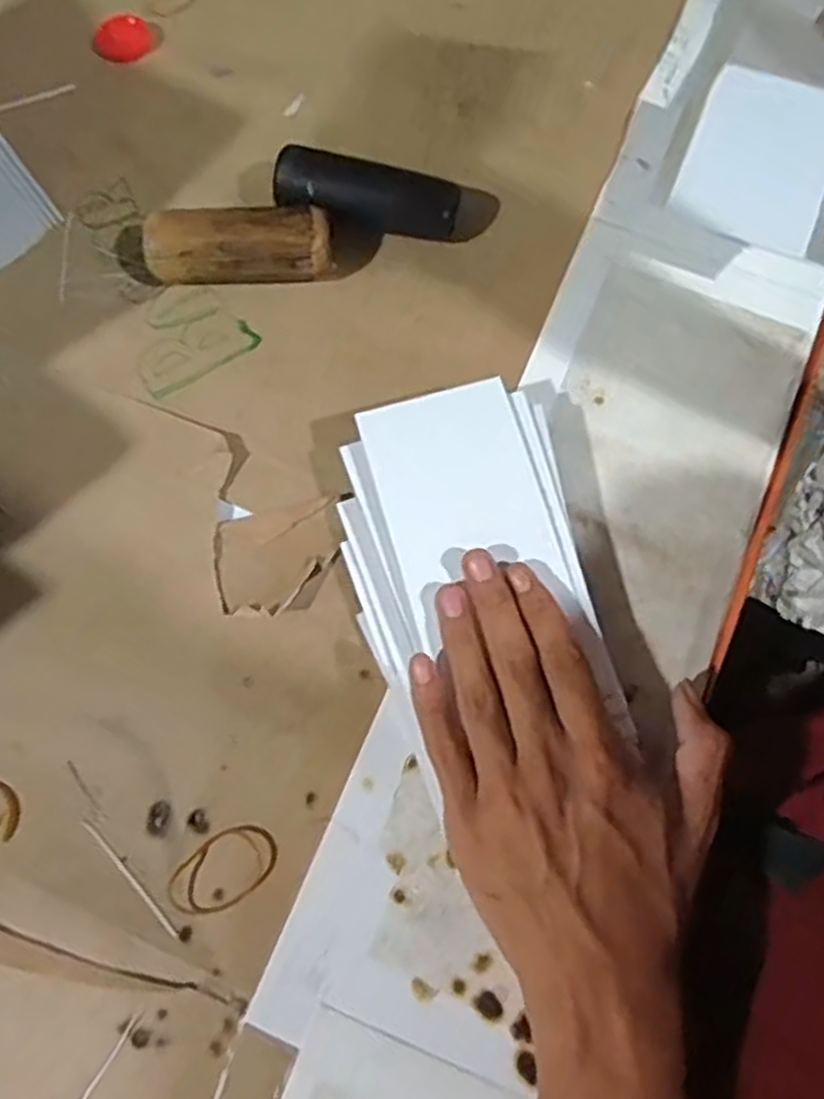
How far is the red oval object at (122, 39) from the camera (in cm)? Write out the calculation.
Edges: (92, 38), (160, 38)
Real span ≈ 4.3 cm
Span in pixels = 160 - 92 = 68 px
Focal length ≈ 780 px
Depth = focal length * real span / span in pixels = 780 * 4.3 / 68 = 49.3 cm
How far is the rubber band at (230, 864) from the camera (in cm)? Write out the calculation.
Edges: (176, 907), (272, 834)
Real span ≈ 5.4 cm
Span in pixels = sqrt((272 - 176)^2 + (907 - 834)^2) = 121 px
Depth = focal length * real span / span in pixels = 780 * 5.4 / 121 = 34.8 cm
